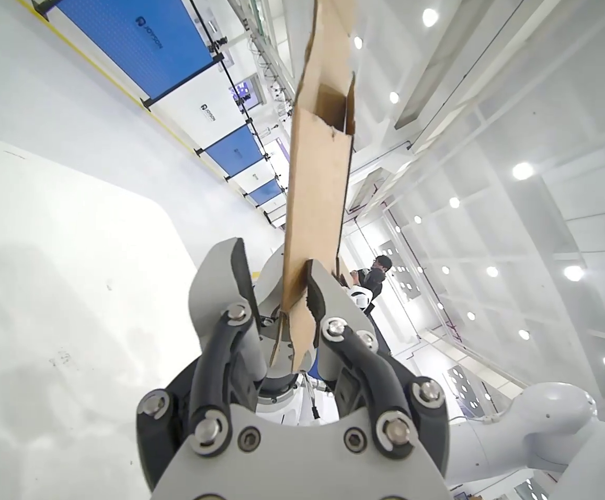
[request] Compute the depth of the white table located at (54, 297) in camera coordinates. Answer in a sentence.
[reply] I'd say 0.28 m.
[request] From where the camera is, is point (431, 301) the more distant one compared to point (167, 202)?
[reply] Yes.
[request] Depth reading at point (112, 463)? Answer in a sentence.
[reply] Point (112, 463) sits about 0.23 m away.
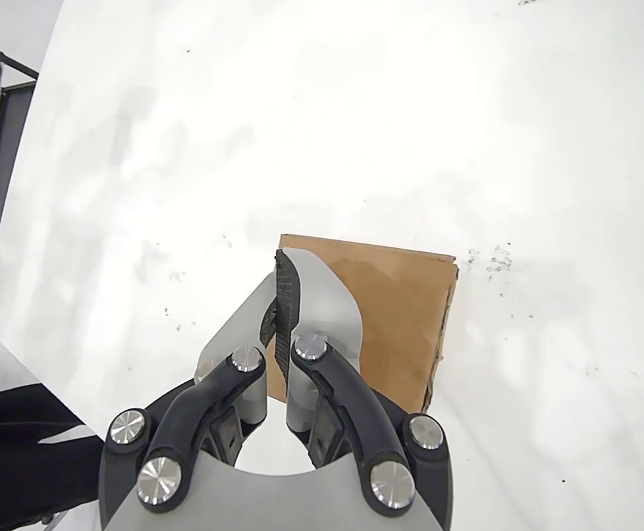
[request] Compute the depth of point (37, 486) in camera coordinates. Answer in a sentence.
[reply] I'd say 0.58 m.
[request] From where the camera is, is point (546, 130) the more distant one compared to point (152, 342)?
[reply] No.
[request] Depth reading at point (565, 299)? Answer in a sentence.
[reply] Point (565, 299) sits about 0.19 m away.
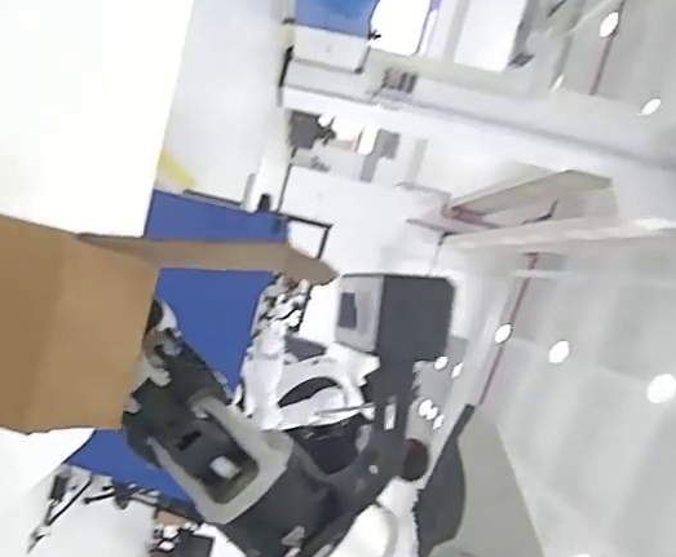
[request] Compute the depth of point (584, 524) in camera coordinates. Answer in a sentence.
[reply] I'd say 6.74 m.
[request] Depth reading at point (578, 508)? Answer in a sentence.
[reply] Point (578, 508) sits about 6.90 m away.
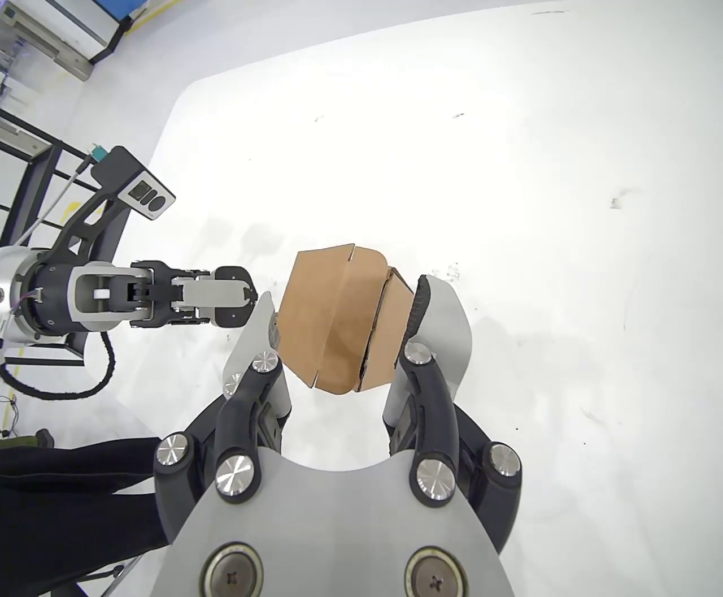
[request] Compute the depth of point (596, 332) in camera coordinates. Answer in a sentence.
[reply] I'd say 0.18 m.
[request] Depth reading at point (535, 54)? Answer in a sentence.
[reply] Point (535, 54) sits about 0.25 m away.
